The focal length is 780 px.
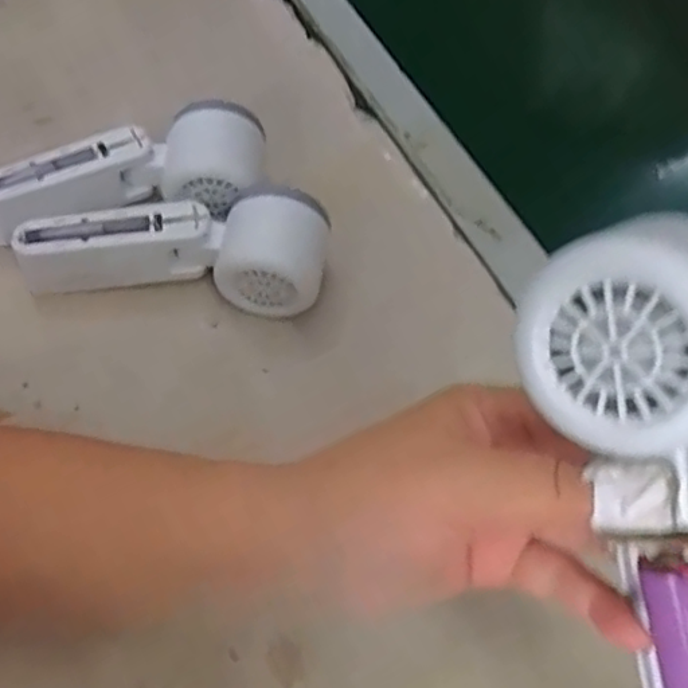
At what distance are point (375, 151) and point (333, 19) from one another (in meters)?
0.144

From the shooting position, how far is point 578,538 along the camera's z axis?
27.0 cm

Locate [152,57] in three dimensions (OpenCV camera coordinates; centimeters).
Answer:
(-13.0, -19.2, 50.7)

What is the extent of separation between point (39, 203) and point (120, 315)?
7.6cm

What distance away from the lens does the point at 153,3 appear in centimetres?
53.3

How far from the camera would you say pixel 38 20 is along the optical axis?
0.523 metres

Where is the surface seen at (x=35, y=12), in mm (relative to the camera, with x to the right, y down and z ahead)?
(-219, -234, 527)

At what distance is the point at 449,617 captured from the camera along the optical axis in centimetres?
36.5

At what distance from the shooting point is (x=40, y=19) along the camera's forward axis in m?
0.523

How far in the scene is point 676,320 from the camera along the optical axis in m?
0.197

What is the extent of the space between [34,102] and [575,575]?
0.427 meters

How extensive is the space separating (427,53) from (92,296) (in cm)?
58.8

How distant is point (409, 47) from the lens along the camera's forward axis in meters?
0.880

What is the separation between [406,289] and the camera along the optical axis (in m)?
0.487

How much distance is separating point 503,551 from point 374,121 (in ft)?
1.104

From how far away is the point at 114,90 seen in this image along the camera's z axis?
1.636 ft

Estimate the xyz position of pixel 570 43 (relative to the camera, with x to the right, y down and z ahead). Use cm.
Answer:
(23.7, -32.3, 85.4)
